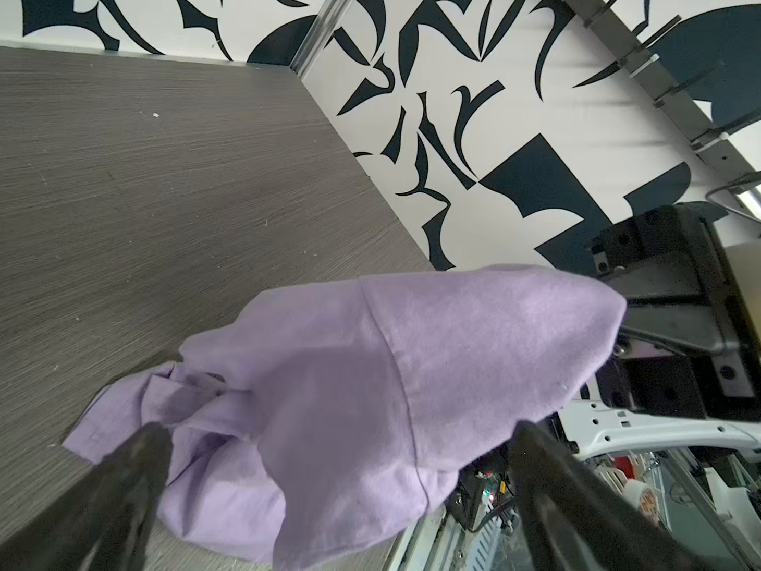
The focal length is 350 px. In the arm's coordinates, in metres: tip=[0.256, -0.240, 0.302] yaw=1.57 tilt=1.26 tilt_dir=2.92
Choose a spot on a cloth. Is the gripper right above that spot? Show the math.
Cloth: at (382, 376)
Going straight down, the gripper lands at: (124, 534)
Error right in the picture ~ 0.063 m
Error up in the picture ~ 0.047 m
Picture right, in the arm's axes = (cos(yaw), sin(yaw)) = (cos(1.57), sin(1.57)) = (0.001, 1.000)
Picture up, in the arm's axes = (-sin(yaw), cos(yaw)) = (-1.000, 0.001)
Move = error right * picture right + error up * picture up = 0.063 * (0.001, 1.000) + 0.047 * (-1.000, 0.001) = (-0.047, 0.063) m
New position = tip + move = (0.256, -0.240) + (-0.047, 0.063) = (0.209, -0.177) m
Distance to move = sqrt((-0.047)**2 + 0.063**2) = 0.079 m
Lined up (within 0.02 m)? 0.079 >= 0.02, so no
